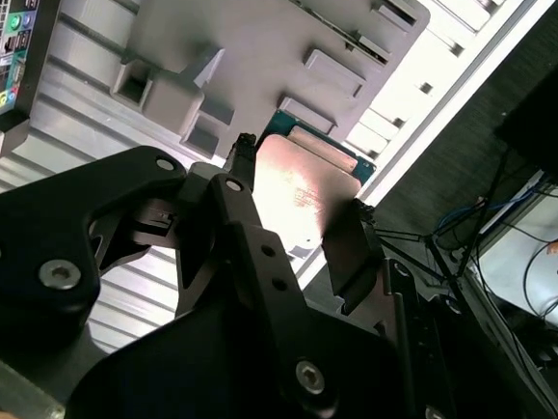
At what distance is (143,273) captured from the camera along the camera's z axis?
1.581 feet

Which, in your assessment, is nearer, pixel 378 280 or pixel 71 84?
pixel 378 280

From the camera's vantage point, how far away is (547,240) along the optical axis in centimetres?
132.8

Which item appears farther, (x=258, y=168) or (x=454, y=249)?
(x=454, y=249)

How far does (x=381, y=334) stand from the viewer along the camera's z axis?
93 mm

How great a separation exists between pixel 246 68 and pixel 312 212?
9.35 inches

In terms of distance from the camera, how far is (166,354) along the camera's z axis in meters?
0.062

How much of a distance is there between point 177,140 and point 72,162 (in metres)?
0.118

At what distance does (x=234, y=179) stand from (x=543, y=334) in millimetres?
2045

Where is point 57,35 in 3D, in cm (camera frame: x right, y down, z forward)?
(-19.8, -15.6, 33.6)

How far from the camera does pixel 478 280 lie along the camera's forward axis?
119.4 centimetres

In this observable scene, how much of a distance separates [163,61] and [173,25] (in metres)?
0.032

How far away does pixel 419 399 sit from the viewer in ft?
0.230

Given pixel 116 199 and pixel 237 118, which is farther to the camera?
pixel 237 118

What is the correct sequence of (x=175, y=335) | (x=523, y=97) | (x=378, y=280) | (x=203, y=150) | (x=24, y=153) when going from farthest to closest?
(x=523, y=97) → (x=24, y=153) → (x=203, y=150) → (x=378, y=280) → (x=175, y=335)

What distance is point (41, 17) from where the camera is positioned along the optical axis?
31.4cm

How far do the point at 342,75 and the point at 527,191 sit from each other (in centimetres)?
100.1

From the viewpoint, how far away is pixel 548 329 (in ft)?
5.479

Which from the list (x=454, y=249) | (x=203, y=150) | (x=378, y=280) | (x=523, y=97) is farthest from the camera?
(x=454, y=249)

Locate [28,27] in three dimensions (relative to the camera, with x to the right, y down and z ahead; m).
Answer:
(-0.208, -0.151, 0.311)

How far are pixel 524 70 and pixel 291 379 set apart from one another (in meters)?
1.397

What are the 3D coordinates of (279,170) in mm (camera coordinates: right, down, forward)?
(0, -14, 141)

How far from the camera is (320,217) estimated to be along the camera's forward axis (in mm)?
153
